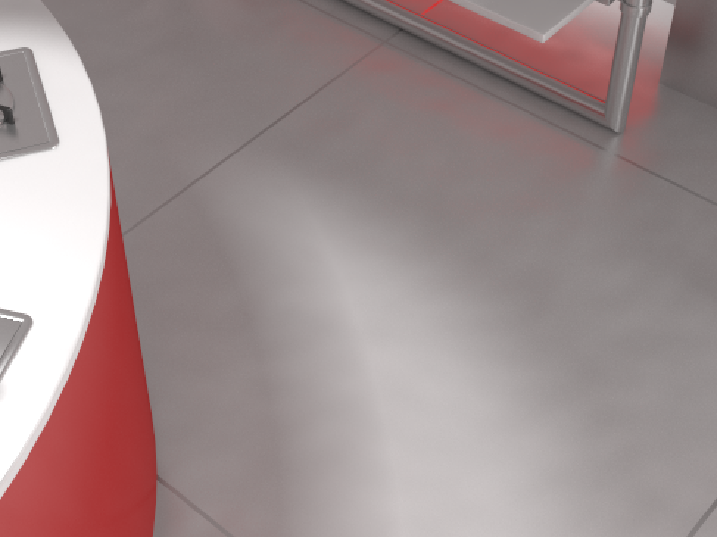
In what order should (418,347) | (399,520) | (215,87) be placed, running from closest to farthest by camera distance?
(399,520)
(418,347)
(215,87)

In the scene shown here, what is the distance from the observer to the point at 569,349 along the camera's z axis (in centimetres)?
303

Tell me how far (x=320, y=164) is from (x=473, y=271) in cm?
54

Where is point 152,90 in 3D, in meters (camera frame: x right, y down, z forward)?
(-0.59, -0.51, 3.67)

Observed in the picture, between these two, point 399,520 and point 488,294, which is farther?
point 488,294

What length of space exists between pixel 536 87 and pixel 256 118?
2.54ft

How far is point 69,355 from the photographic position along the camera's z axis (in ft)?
6.12

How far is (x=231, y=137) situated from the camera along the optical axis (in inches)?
139

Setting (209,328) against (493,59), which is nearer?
(209,328)

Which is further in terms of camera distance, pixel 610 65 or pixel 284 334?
pixel 610 65

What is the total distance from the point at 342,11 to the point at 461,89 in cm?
51

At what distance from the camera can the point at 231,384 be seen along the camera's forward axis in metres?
2.95

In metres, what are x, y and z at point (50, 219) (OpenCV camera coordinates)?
(-0.49, -0.08, 2.06)

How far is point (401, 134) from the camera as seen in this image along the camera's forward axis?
11.6ft

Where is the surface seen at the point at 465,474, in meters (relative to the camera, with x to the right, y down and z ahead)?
(0.22, 0.43, 2.80)

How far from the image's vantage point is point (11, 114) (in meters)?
2.19

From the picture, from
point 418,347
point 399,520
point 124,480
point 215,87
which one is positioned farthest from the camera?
point 215,87

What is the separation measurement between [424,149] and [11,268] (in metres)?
1.71

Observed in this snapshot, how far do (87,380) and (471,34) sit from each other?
7.25 feet

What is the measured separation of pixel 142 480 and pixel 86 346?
1.86ft

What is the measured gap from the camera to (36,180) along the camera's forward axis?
2118 millimetres

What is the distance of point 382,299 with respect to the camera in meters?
3.13

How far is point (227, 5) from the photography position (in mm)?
3957
